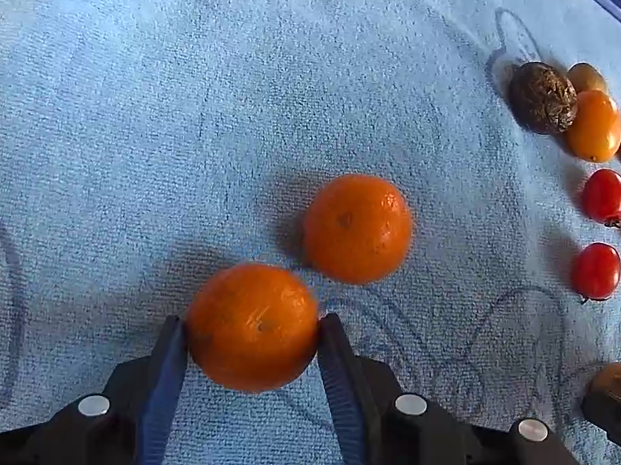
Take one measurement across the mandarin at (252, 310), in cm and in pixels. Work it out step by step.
Real size ≈ 3.7 cm
Endpoints: (243, 391), (258, 263)
Size in pixels = √((258 - 243)² + (391 - 263)²) = 129 px
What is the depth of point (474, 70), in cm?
18.9
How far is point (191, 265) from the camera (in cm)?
14.7
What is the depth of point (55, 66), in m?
0.141
